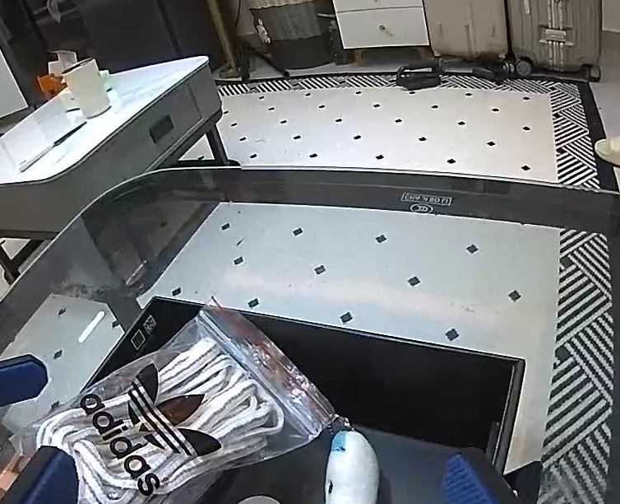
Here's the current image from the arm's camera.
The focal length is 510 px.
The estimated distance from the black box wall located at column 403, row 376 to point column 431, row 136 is 127 centimetres.
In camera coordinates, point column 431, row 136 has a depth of 137 centimetres.
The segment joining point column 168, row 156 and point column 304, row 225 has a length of 73 centimetres.
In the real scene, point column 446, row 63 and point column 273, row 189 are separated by 152 centimetres, point to point.
